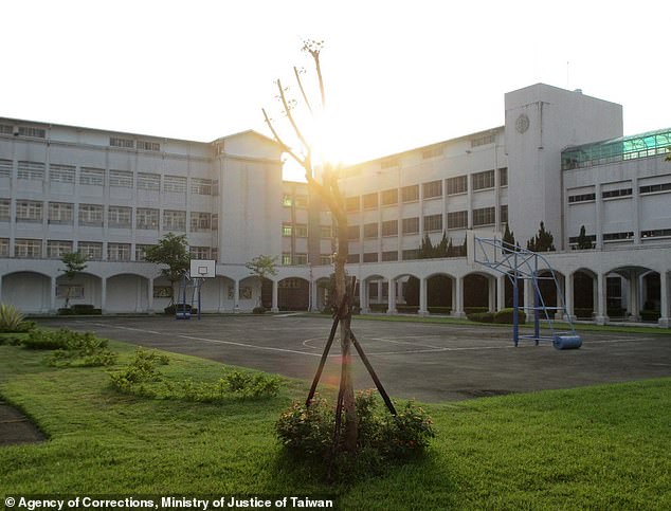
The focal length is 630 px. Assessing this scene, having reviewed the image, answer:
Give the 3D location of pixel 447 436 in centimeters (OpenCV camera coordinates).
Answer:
(127, 206, 720)

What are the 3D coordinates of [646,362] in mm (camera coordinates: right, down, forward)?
(8496, 2924, 17281)

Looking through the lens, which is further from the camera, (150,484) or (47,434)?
(47,434)

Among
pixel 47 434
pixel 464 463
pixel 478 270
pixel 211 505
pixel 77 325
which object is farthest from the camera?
pixel 478 270

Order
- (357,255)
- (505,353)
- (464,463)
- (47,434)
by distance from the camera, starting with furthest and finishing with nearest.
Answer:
(357,255)
(505,353)
(47,434)
(464,463)

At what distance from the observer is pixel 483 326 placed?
37.4 metres

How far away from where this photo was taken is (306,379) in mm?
12781

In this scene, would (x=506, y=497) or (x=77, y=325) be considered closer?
(x=506, y=497)

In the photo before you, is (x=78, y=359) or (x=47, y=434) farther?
(x=78, y=359)

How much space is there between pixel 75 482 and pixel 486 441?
414cm

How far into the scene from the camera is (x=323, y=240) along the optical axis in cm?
7306

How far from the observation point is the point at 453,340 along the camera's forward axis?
84.7 ft

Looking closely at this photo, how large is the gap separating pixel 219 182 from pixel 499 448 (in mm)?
58223

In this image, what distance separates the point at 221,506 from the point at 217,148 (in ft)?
201

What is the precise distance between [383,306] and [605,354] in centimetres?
4192

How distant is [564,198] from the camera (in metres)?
50.2

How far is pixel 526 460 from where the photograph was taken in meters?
6.12

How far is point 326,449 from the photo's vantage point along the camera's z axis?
5.77 m

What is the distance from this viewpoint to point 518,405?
30.5 feet

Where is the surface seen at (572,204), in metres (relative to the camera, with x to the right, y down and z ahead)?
(18.60, -4.00, 49.69)

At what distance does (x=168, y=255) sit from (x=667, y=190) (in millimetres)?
39233

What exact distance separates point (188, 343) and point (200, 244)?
4088cm

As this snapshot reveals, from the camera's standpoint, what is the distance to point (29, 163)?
55156 mm
